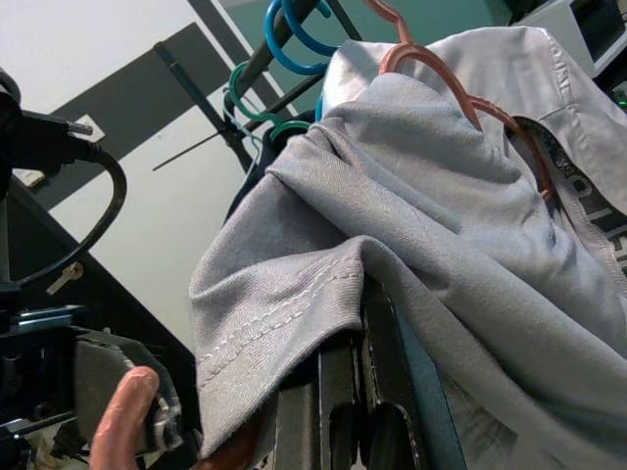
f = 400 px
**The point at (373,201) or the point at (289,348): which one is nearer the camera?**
Between the point at (373,201) and the point at (289,348), the lens is nearest to the point at (289,348).

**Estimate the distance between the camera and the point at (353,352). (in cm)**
In this image, the depth of the point at (353,352) is roughly 7.1 centimeters.

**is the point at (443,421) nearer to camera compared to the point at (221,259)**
Yes

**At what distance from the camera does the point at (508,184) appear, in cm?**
Measured from the camera, the point at (508,184) is 15.6 centimeters away.

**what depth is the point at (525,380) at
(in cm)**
In this image, the depth of the point at (525,380) is roughly 10.1 centimeters.

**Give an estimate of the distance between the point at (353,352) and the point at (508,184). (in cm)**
As the crow flies, the point at (353,352) to the point at (508,184) is 11.7 centimeters.

